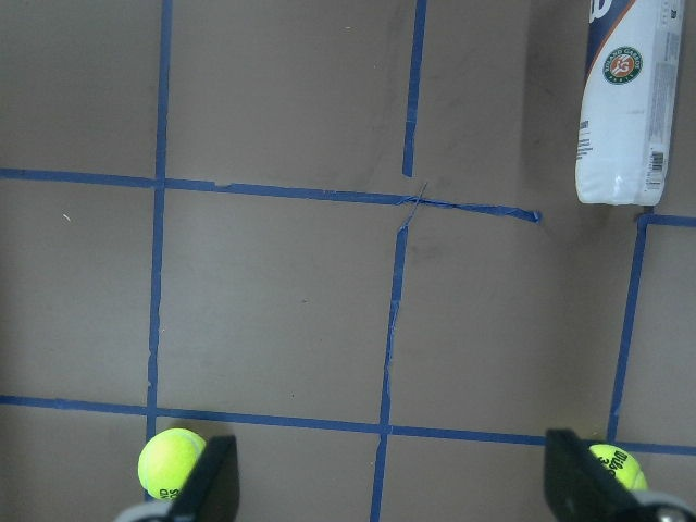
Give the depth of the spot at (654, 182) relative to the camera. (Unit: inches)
17.0 in.
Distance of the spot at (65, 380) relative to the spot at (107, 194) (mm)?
206 mm.
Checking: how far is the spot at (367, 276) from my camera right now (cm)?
51.6 cm.
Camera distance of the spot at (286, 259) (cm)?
51.5 cm.
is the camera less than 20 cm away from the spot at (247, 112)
No.
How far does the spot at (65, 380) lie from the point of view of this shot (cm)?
53.7 cm.
